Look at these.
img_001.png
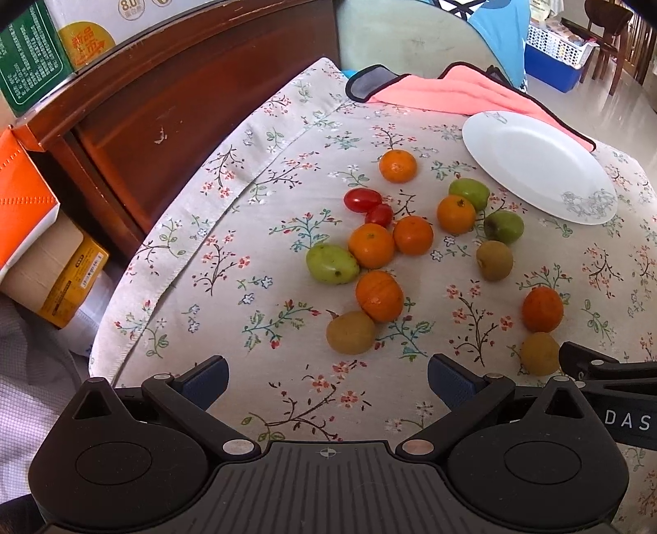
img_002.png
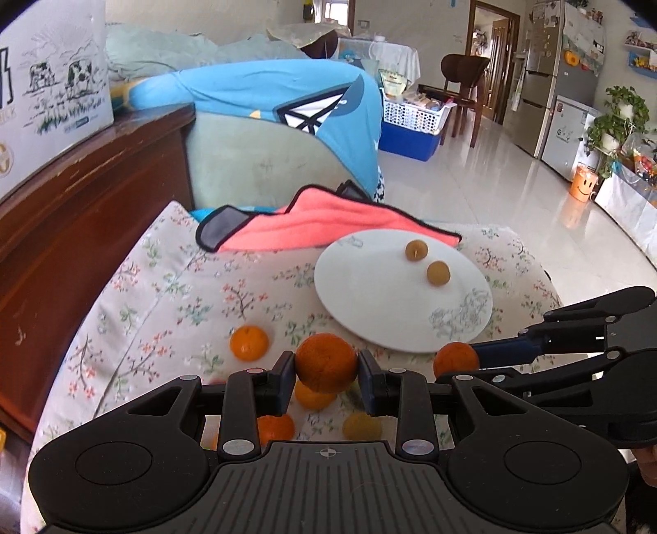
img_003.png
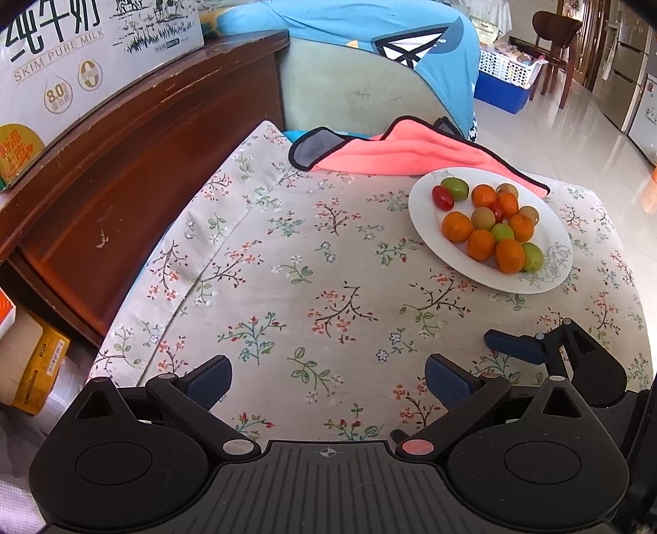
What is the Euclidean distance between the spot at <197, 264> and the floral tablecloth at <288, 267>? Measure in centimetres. It's about 9.4 cm.
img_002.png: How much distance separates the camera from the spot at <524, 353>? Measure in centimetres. The camera is 16.1 cm from the spot at <524, 353>.
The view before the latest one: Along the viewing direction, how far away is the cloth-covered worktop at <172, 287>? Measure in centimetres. The cloth-covered worktop at <172, 287> sits about 33.1 cm away.
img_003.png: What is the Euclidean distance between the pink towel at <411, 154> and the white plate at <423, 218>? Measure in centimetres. Roughly 12.0 cm.
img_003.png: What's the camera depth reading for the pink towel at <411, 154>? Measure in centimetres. Roughly 36.8 cm from the viewpoint.
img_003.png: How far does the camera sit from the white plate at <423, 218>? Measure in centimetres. Looks like 30.4 cm.
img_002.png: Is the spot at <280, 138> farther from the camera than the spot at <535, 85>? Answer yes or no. No
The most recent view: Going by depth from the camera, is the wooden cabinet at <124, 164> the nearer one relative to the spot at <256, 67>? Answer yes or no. Yes
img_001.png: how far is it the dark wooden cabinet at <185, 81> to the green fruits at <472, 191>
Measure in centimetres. It comes to 27.6 cm.
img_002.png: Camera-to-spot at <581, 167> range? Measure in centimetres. Its depth is about 158.9 cm.
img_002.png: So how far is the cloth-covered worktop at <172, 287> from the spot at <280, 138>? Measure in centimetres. The distance is about 26.7 cm.
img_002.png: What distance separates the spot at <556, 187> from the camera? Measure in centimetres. Somewhere near 182.6 cm.
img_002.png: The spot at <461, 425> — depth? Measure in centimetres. The spot at <461, 425> sits about 7.6 cm away.
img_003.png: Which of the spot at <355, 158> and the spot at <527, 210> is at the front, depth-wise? The spot at <527, 210> is closest.
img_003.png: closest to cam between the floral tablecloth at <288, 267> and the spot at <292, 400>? The spot at <292, 400> is closer to the camera.
